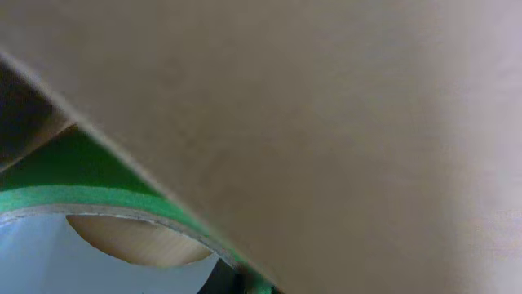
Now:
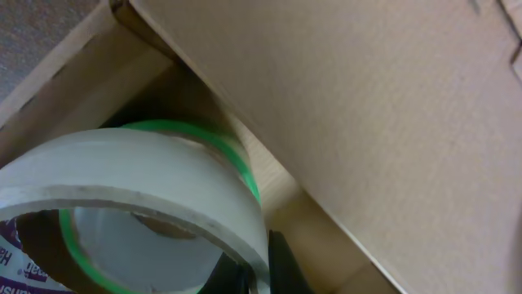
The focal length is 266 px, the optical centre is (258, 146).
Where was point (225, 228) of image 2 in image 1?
moved
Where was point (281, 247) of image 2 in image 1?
on the gripper
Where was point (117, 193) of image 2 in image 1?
moved
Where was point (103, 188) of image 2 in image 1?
moved
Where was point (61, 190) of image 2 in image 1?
moved
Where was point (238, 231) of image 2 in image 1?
moved
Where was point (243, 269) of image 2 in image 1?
on the gripper
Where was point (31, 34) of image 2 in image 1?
out of view
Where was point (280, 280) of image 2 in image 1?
on the gripper
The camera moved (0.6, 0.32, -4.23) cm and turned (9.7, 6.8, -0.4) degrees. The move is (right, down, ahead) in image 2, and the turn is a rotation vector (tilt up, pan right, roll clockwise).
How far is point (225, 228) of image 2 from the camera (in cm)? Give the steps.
In image 1: it moved, so can't triangulate
Depth ~ 6.7 cm
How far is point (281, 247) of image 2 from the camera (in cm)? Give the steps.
In image 1: it moves with the camera, so can't triangulate
Depth ~ 7.8 cm
